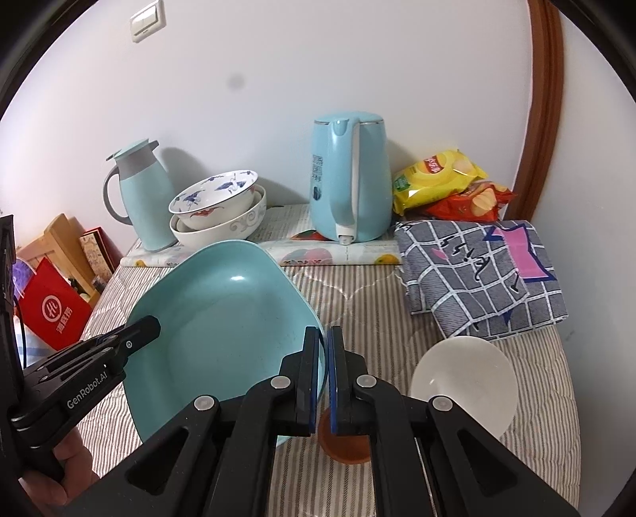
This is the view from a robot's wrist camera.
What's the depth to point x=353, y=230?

Roughly 0.37 metres

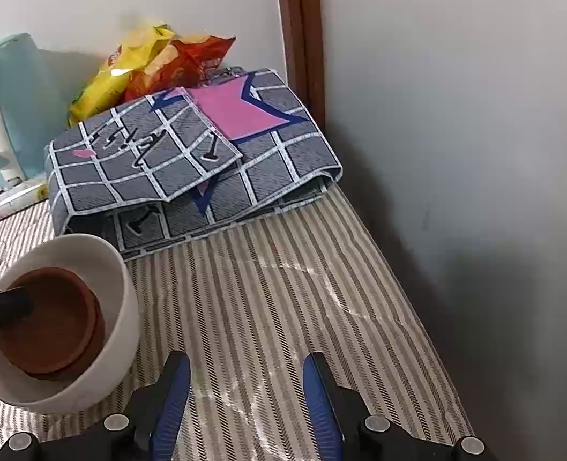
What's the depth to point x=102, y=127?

Roughly 0.29 metres

